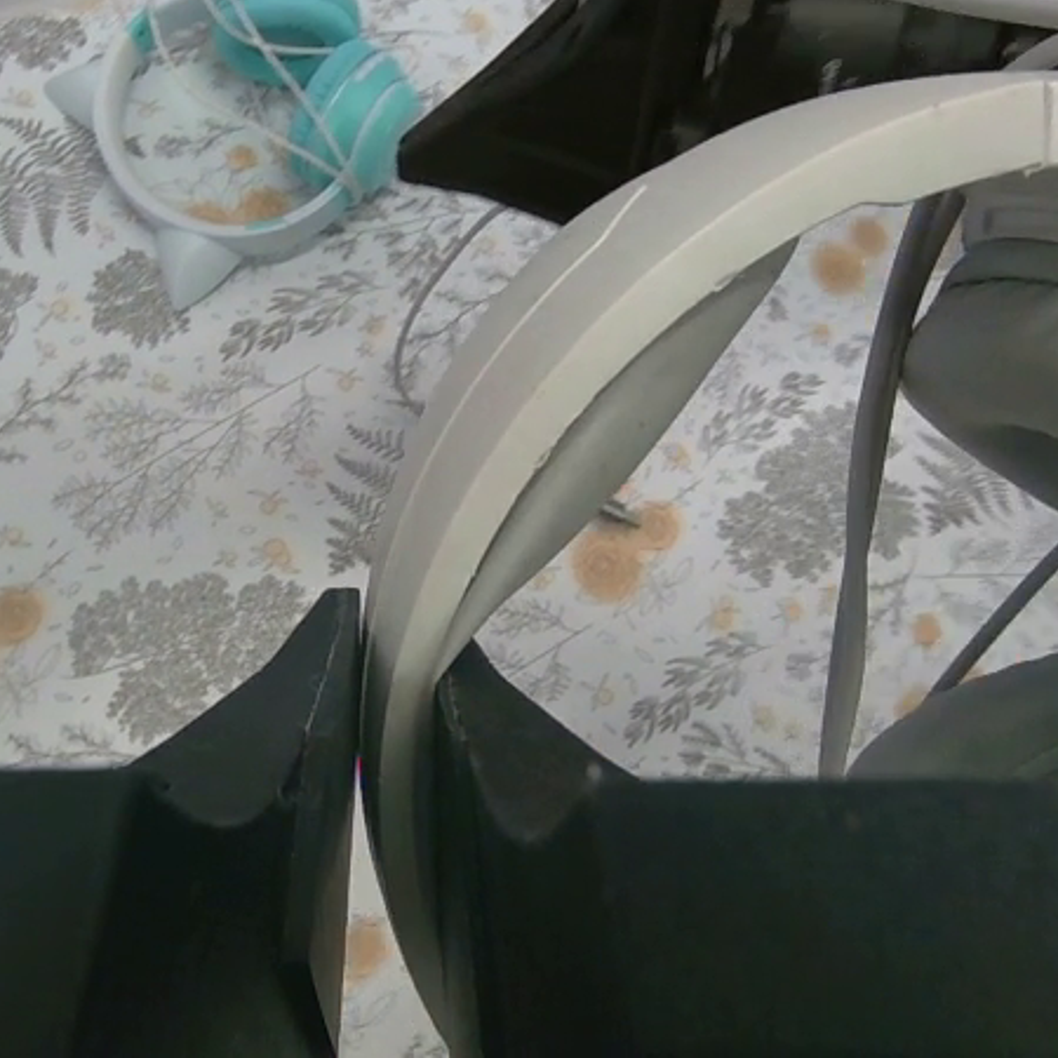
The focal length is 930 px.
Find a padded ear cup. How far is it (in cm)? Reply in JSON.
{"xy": [1038, 351], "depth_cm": 13.3}
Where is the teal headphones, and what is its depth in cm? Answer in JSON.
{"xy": [280, 12], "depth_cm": 52.6}
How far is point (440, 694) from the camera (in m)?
0.102
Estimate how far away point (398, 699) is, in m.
0.110
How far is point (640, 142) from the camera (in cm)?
26.3
